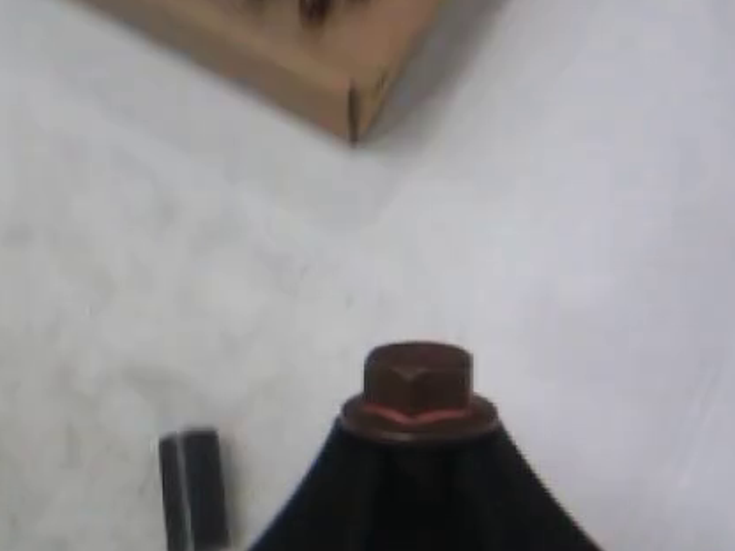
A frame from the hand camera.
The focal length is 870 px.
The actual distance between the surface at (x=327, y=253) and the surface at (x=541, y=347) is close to 8.0 centimeters.
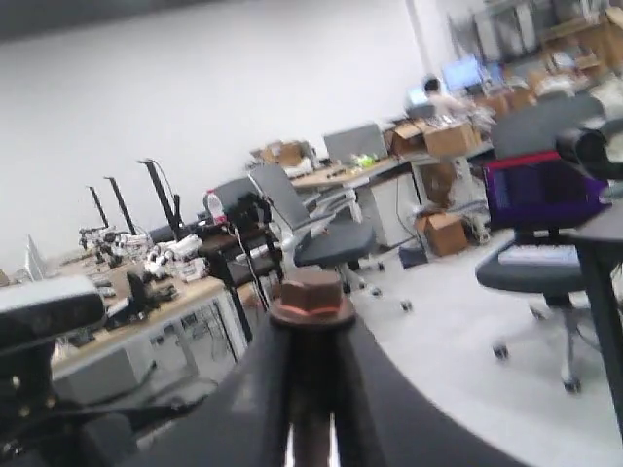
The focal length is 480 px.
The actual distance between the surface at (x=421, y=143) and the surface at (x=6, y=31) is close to 330.6 centimeters.
